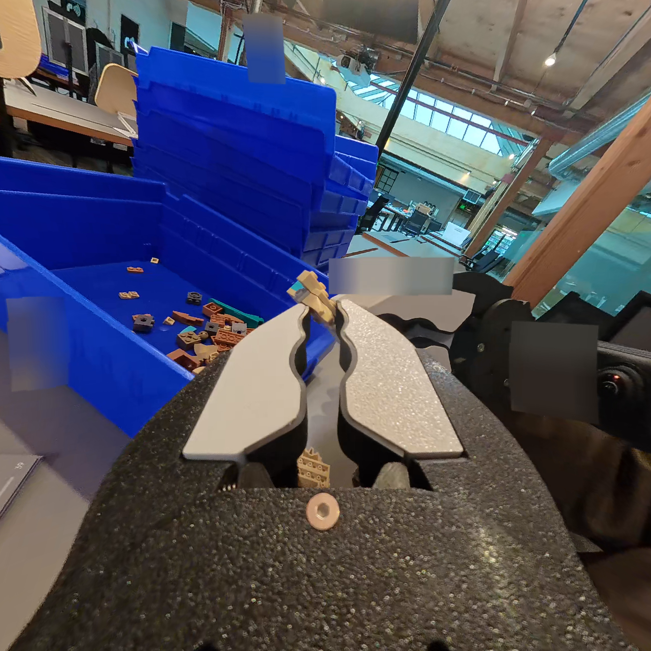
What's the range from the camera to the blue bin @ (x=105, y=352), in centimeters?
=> Maybe 14.4 centimeters.
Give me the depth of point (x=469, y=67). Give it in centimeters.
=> It's roughly 455.6 centimeters from the lens.
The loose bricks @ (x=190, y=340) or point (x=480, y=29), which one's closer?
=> The loose bricks @ (x=190, y=340).
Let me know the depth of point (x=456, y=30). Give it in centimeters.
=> Its depth is about 397.3 centimeters.
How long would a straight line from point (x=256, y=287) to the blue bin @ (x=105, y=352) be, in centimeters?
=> Estimated: 20.5 centimeters.
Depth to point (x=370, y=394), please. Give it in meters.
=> About 0.078 meters.
